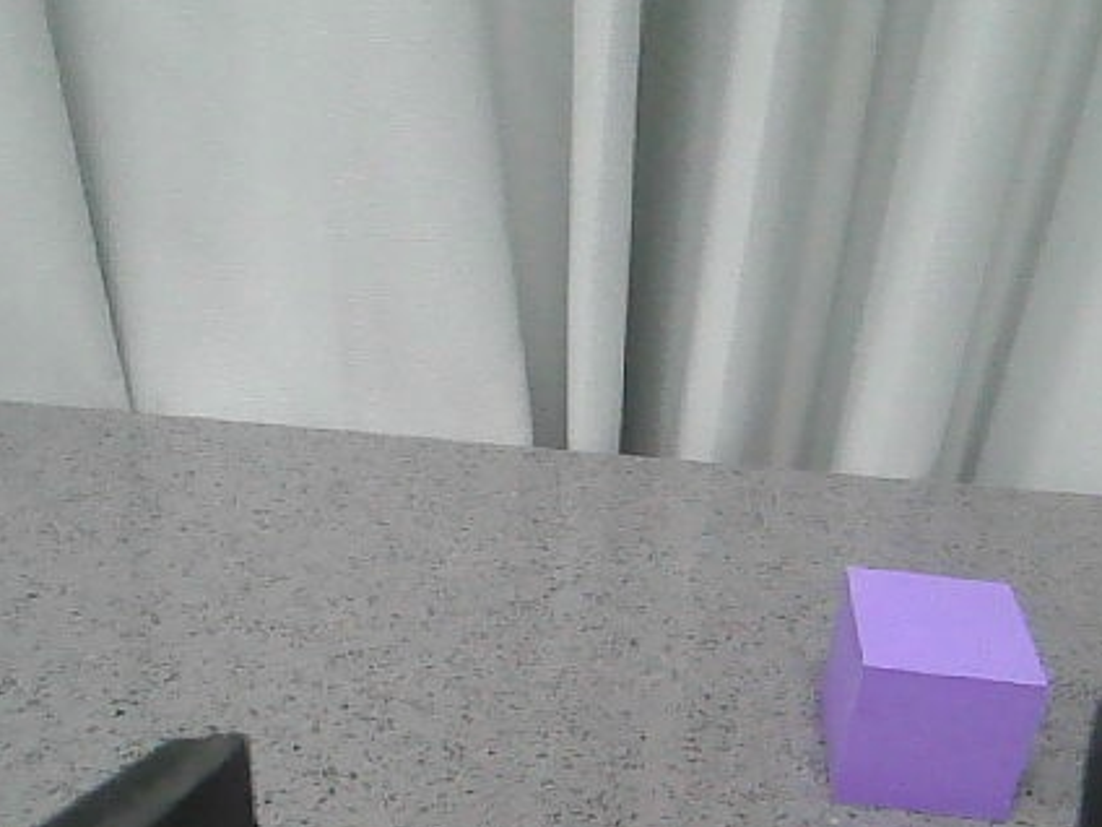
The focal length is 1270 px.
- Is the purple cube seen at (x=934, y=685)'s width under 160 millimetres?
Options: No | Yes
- Yes
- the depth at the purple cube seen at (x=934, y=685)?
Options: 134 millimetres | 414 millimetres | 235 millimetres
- 414 millimetres
